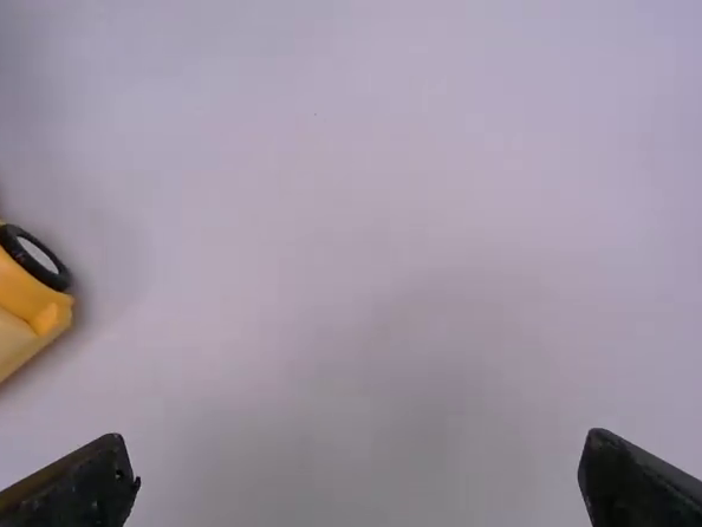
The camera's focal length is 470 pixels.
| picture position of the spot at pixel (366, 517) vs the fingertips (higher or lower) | lower |
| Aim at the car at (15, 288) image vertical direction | up |
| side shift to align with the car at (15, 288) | 9.9 centimetres to the left |
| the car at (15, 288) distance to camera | 13.3 centimetres |
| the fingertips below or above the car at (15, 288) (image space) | below |
